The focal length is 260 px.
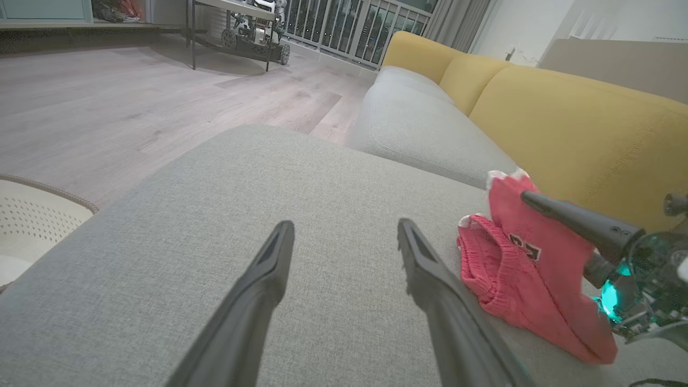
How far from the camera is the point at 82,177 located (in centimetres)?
75.4

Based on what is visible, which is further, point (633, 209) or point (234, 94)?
point (234, 94)

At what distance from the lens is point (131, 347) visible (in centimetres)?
16.7

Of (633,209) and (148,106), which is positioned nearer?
(633,209)

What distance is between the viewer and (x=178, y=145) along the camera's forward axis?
102.9cm

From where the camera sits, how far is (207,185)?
1.007ft

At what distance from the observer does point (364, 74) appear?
370.8cm

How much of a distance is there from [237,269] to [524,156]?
1.081 m

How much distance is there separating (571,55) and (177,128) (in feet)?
6.725

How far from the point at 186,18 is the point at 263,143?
8.766ft

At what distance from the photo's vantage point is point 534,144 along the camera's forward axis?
0.932 m

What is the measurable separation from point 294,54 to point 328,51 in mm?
528

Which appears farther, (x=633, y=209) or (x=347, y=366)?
(x=633, y=209)

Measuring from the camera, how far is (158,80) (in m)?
1.493

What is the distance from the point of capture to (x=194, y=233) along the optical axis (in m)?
0.245

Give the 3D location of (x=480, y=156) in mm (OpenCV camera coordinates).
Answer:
(407, -144, 778)

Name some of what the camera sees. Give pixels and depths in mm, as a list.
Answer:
- garment (515,269): 244 mm
- yellow backrest (564,124): 820 mm

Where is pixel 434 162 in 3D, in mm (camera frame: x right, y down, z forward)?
(239, -114, 699)
